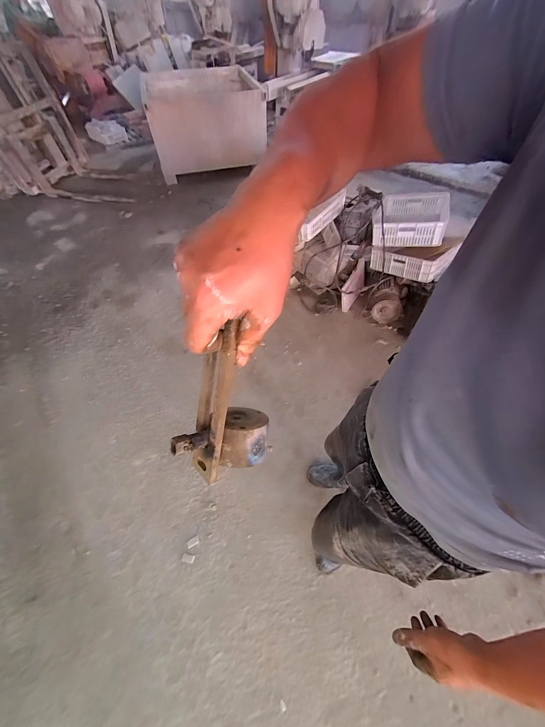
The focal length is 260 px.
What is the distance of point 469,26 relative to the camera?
0.183 meters

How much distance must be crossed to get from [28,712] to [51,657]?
9.0 cm

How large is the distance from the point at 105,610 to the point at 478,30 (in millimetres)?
1327

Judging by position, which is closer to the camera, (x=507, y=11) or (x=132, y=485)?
(x=507, y=11)

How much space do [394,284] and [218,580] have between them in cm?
152.7

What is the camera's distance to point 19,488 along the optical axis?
104.3 centimetres

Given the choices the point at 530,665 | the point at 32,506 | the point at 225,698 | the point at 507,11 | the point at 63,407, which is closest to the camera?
the point at 507,11

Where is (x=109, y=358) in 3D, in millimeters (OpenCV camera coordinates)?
(-953, -32, 1504)

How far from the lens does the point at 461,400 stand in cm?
22.8

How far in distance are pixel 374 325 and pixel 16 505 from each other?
1841mm

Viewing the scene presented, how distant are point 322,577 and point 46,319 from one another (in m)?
2.029

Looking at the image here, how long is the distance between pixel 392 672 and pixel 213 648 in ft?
1.536

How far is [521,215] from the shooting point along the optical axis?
0.179 meters

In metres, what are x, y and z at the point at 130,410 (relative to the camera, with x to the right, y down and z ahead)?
(-0.709, 0.233, 1.281)

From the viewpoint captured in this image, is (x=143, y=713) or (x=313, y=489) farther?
(x=313, y=489)

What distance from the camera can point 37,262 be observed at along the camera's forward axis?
6.053 feet

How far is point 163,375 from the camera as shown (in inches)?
55.72

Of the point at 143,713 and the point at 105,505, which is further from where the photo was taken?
the point at 105,505

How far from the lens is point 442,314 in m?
0.241

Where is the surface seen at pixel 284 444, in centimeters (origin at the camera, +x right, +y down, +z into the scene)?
(5.2, 36.4, 115.1)

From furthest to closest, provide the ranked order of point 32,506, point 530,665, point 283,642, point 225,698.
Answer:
1. point 32,506
2. point 283,642
3. point 225,698
4. point 530,665

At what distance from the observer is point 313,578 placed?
32.03 inches

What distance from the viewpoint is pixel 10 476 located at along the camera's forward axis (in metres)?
1.077
